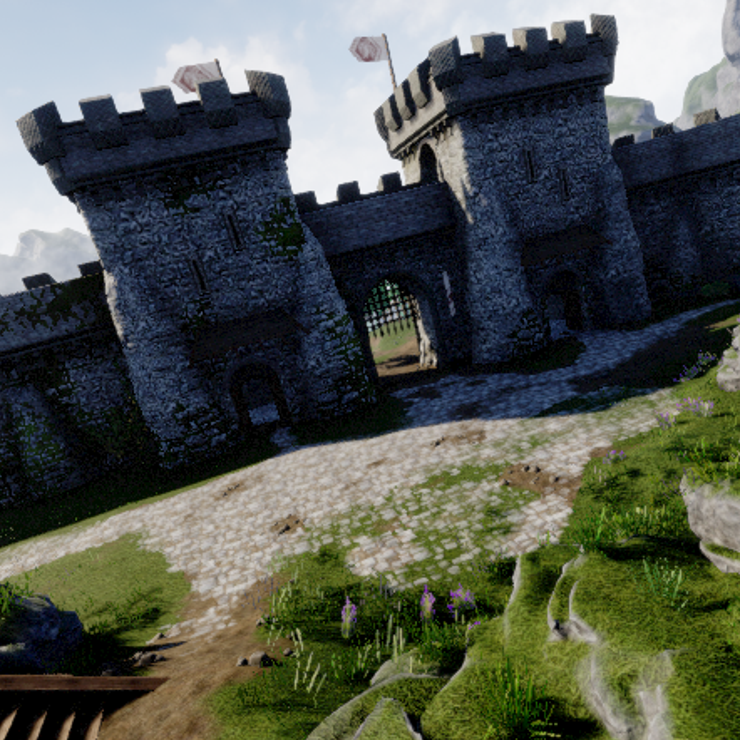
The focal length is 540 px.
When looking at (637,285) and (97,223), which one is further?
(637,285)

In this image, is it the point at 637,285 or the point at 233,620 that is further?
the point at 637,285

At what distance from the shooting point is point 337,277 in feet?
110

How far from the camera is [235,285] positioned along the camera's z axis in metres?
28.7

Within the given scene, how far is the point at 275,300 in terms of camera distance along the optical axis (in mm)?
29335

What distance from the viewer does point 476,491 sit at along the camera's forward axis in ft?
52.6

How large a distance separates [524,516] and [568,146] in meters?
26.7

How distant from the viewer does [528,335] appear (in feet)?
106

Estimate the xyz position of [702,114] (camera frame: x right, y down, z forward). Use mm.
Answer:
(23115, -17520, 37943)

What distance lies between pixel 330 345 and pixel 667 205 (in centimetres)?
2558

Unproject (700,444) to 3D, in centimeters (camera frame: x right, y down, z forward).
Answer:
(915, 207, 1419)

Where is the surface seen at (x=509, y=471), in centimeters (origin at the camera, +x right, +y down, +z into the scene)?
(447, 325, 1658)

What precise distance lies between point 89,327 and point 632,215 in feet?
113

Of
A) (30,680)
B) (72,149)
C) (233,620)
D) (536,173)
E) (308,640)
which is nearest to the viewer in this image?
(30,680)

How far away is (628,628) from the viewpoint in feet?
19.0

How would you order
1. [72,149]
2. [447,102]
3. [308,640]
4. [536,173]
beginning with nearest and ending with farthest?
[308,640] → [72,149] → [447,102] → [536,173]

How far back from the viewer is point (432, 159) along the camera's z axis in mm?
37227

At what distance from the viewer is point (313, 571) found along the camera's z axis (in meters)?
14.0

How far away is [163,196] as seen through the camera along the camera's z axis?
2735cm

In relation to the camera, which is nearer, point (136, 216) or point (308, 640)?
point (308, 640)

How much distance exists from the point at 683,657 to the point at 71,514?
2573 centimetres

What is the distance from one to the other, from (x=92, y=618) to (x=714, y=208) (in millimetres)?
41060

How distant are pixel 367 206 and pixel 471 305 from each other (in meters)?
8.59
